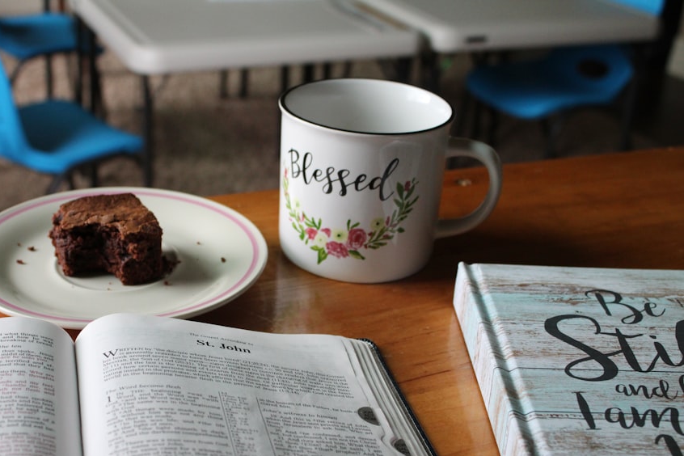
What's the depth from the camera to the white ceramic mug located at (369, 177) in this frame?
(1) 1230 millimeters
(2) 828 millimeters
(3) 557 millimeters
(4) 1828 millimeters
3
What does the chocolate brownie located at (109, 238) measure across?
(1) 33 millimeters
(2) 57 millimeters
2
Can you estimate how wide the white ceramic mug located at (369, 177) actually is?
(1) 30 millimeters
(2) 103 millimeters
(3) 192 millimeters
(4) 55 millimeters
2
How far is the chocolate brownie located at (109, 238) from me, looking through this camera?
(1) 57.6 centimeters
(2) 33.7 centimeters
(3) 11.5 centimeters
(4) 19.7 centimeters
1
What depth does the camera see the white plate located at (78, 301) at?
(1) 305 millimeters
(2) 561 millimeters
2
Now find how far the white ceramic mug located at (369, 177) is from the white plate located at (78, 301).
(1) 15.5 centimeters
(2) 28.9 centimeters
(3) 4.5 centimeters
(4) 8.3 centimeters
1
